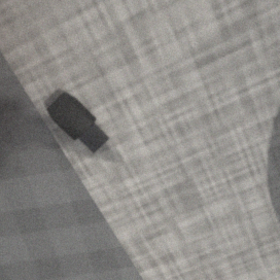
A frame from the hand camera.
The distance from the camera to the plug at <77, 122> is 167 mm.
The Euclidean distance from the plug at <77, 122> to the spot at pixel <177, 256> measures 111 mm.
Seen from the camera, the spot at pixel <89, 55> lies at a depth of 166 mm.
As the crow flies, the spot at pixel <16, 212> to the spot at pixel <162, 19> is 144 mm.
The distance from the camera to the spot at pixel <16, 212> is 197 mm.
In this image, the depth of the spot at pixel <37, 267> is roughly 209 mm.
Of the spot at pixel <207, 260> and the spot at pixel <162, 19>, the shallower in depth is the spot at pixel <162, 19>.
The estimated depth of the spot at pixel <134, 149> from the camera is 179 mm.
